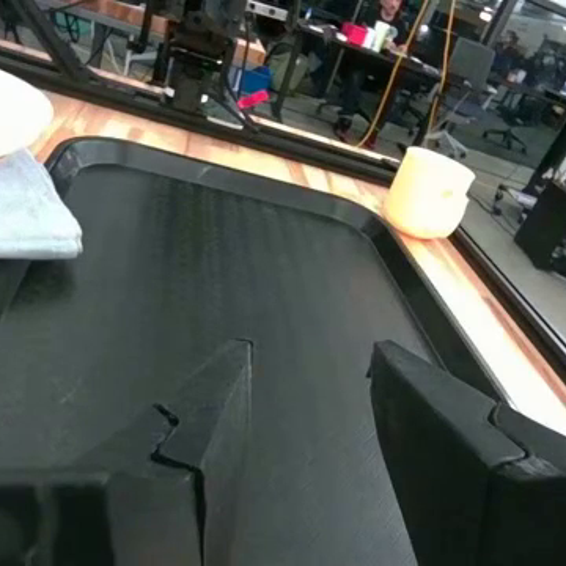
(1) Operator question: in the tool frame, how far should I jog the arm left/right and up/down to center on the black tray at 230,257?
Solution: Left 5.0 centimetres, then down 7.9 centimetres
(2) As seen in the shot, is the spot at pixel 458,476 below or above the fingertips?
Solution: Below
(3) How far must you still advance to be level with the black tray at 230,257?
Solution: 32.8 centimetres
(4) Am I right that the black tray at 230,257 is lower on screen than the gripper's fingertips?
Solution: No
